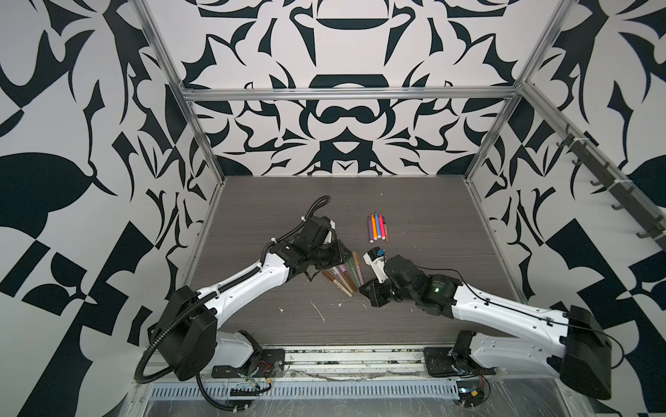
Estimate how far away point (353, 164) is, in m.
1.229
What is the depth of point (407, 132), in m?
1.107
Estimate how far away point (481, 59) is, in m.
0.879
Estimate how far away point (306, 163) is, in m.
1.224
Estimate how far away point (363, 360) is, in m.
0.763
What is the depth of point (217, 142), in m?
1.134
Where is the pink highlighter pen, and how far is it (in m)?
(382, 236), 1.018 m
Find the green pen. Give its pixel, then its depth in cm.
(388, 221), 107.2 cm
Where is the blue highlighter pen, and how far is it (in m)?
(378, 234), 1.019 m
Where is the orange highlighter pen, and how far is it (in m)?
(374, 231), 1.029 m
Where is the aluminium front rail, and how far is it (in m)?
(299, 362), 0.764 m
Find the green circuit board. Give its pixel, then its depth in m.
(471, 391), 0.718 m
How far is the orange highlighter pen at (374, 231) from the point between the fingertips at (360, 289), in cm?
30.3
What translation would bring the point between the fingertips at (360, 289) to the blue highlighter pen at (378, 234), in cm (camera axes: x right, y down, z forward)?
9.6, -13.2, 24.5
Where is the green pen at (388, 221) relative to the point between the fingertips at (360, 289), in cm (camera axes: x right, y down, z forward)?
14.3, -17.8, 29.7
